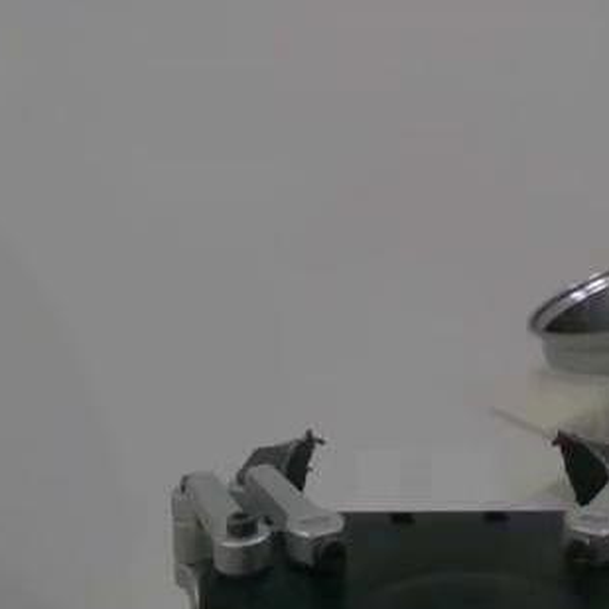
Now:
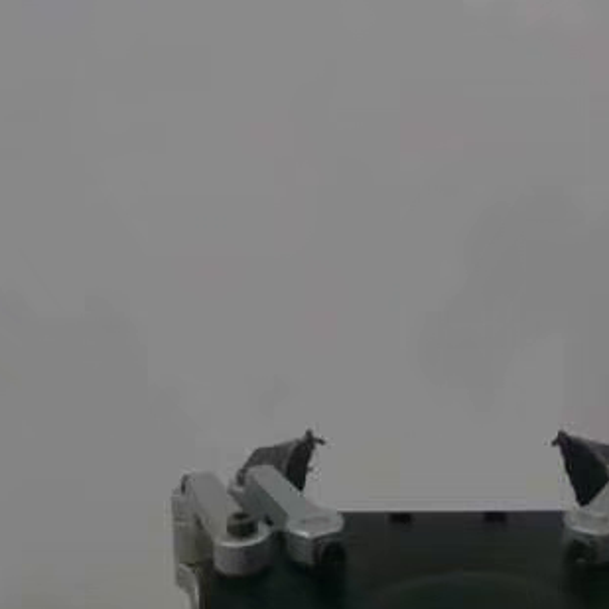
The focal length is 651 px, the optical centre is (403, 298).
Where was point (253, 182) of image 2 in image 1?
[157, 128]
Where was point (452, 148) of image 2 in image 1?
[364, 95]
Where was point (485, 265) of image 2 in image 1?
[400, 213]
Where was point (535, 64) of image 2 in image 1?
[446, 9]
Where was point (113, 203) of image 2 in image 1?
[4, 151]
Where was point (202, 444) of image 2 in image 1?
[113, 401]
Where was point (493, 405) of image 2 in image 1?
[410, 352]
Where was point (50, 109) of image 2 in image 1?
out of view
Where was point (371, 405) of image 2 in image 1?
[288, 355]
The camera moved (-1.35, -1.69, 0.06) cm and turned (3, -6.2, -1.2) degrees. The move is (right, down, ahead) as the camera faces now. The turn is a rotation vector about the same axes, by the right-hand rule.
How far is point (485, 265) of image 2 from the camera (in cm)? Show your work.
In image 1: (400, 213)
Lens distortion: small
Corrected for the turn = (400, 213) rotated by (-3, 6.2, 1.2) degrees = (472, 248)
Parallax in y = 248 − 265 = -17 px
Pixels from centre = 248 − 298 = -50 px
Depth = (focal length × move down − pixels from centre × move ahead) ÷ parallax = (651 × (-1.69) − (-50) × 0.06) ÷ (-17) = (-1100.19 − (-3)) ÷ (-17) = -1097.19 ÷ (-17) = 64.5 cm
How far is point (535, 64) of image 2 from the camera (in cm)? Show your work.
In image 1: (446, 9)
Lens distortion: small
Corrected for the turn = (446, 9) rotated by (-3, 6.2, 1.2) degrees = (522, 47)
Parallax in y = 47 − 64 = -17 px
Pixels from centre = 47 − 298 = -251 px
Depth = (focal length × move down − pixels from centre × move ahead) ÷ parallax = (651 × (-1.69) − (-251) × 0.06) ÷ (-17) = (-1100.19 − (-15.06)) ÷ (-17) = -1085.13 ÷ (-17) = 63.8 cm
